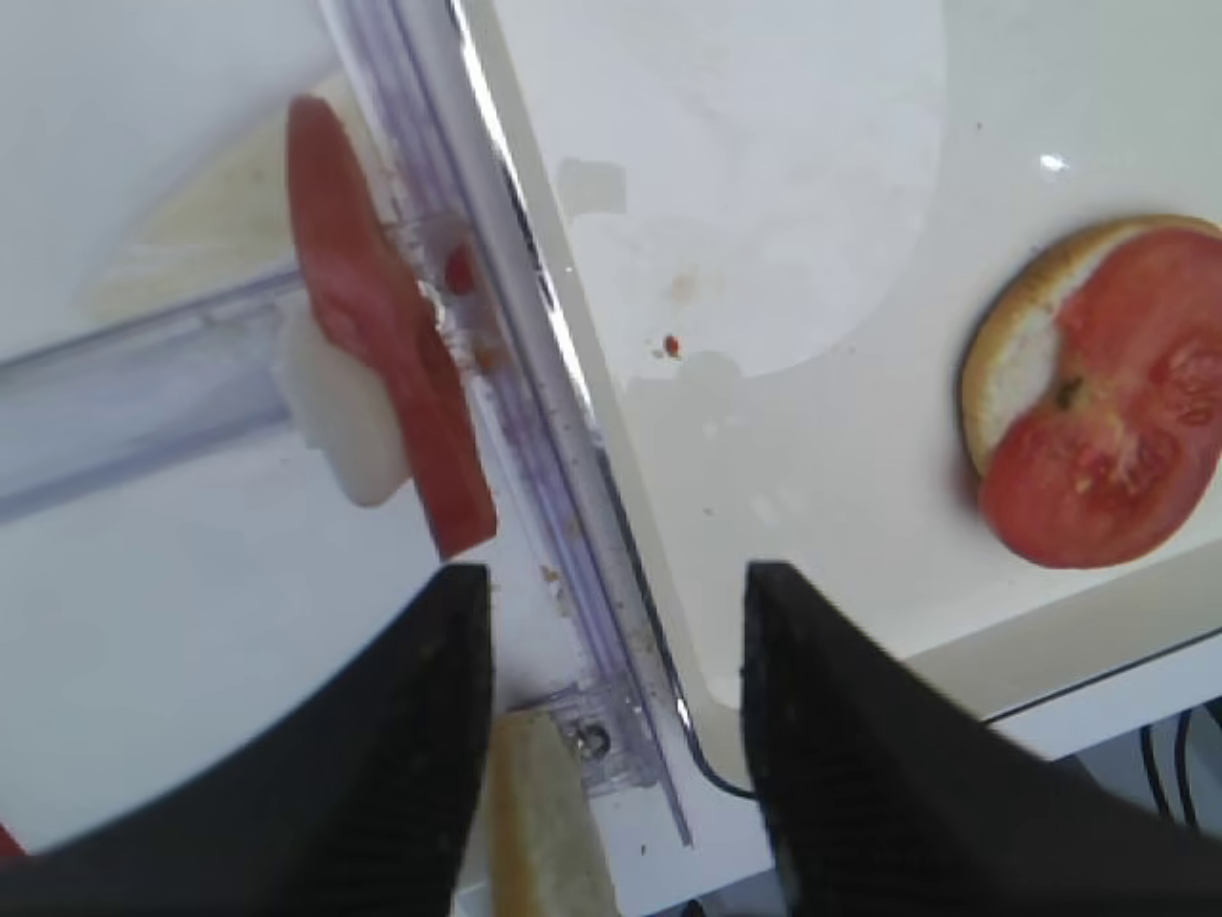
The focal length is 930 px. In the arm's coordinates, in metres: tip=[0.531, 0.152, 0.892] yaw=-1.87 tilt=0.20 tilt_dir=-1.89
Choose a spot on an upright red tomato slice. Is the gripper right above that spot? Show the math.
Upright red tomato slice: pixel (438, 425)
Going straight down, the gripper lands at: (520, 358)
Error right in the picture ≈ -0.021 m
Error up in the picture ≈ 0.008 m (measured parallel to the ground, though from here the point appears below the landing spot)
Picture right, in the arm's axes = (cos(yaw), sin(yaw)) = (cos(-1.87), sin(-1.87)) = (-0.295, -0.956)
Picture up, in the arm's axes = (-sin(yaw), cos(yaw)) = (0.956, -0.295)
Move = error right × picture right + error up × picture up = -0.021 × (-0.295, -0.956) + 0.008 × (0.956, -0.295) = (0.014, 0.018) m
Target = tip + move = (0.531, 0.152) + (0.014, 0.018) = (0.545, 0.170) m
Distance to move = √(0.014² + 0.018²) = 0.023 m
Lined up (within 0.02 m)? 0.023 ≥ 0.02, so no
